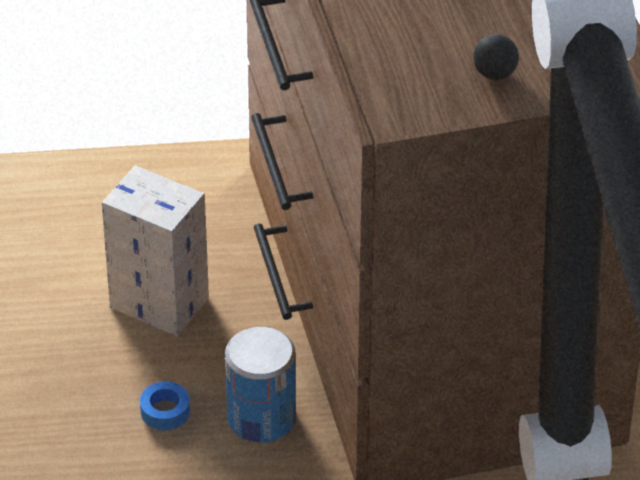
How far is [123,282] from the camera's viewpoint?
9.660ft

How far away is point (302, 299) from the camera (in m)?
2.934

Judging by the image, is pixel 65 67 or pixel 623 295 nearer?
pixel 623 295

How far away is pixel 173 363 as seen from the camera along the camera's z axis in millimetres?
2930

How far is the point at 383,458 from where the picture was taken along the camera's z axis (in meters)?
2.766

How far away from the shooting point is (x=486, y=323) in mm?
2656

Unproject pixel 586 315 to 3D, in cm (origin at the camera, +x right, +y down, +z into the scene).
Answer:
(24.8, 7.0, 248.7)

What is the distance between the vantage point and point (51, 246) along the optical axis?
120.35 inches

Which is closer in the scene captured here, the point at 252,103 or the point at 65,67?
the point at 252,103

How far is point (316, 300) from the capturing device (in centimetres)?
284.5

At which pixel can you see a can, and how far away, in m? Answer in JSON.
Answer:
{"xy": [261, 384], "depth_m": 2.779}

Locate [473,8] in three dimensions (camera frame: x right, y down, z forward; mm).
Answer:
(148, -224, 2580)

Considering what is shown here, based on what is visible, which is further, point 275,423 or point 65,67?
point 65,67

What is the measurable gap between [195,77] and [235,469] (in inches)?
65.73

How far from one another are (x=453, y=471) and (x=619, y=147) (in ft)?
2.256

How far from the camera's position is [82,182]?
3.131 metres

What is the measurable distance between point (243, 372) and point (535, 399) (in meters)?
0.304

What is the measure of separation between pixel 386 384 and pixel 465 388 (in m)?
0.089

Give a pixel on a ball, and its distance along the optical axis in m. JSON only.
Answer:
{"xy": [496, 57], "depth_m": 2.476}
